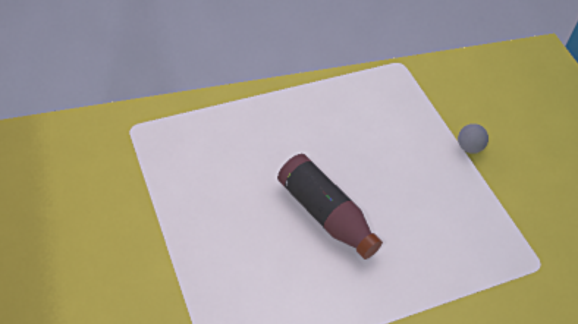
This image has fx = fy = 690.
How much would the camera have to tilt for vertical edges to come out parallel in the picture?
around 51°
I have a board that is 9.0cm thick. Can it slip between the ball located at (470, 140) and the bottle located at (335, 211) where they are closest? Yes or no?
yes
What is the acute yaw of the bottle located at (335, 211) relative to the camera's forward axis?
around 44°
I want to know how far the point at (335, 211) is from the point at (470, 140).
around 22.8cm
